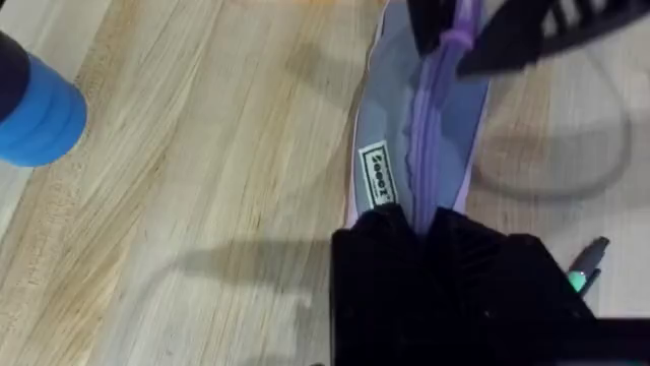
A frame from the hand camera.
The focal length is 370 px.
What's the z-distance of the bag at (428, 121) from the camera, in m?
Roughly 0.173 metres from the viewpoint.
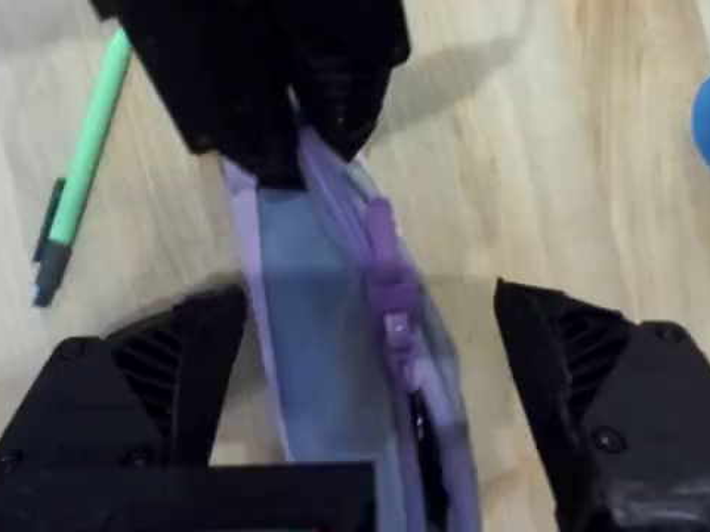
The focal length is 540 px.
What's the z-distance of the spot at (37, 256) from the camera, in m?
Roughly 0.272 metres from the viewpoint.
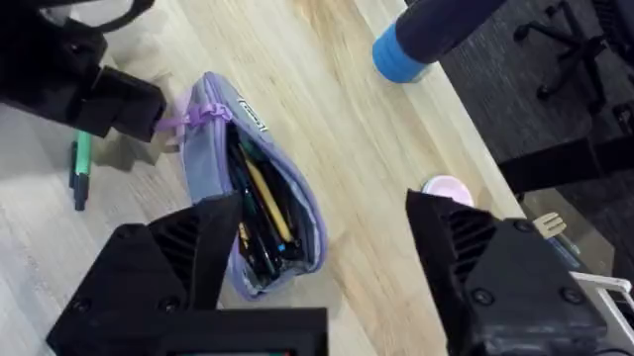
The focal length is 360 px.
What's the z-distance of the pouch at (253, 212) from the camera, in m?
Roughly 0.354 metres from the viewpoint.
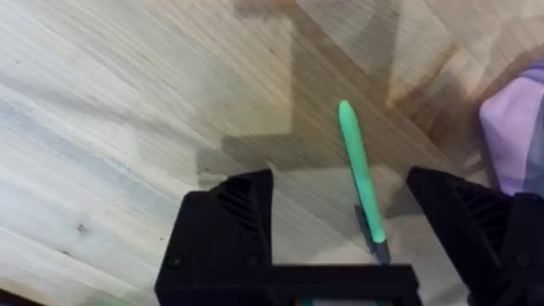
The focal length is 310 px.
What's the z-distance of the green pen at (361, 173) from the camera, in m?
Roughly 0.203 metres from the viewpoint.
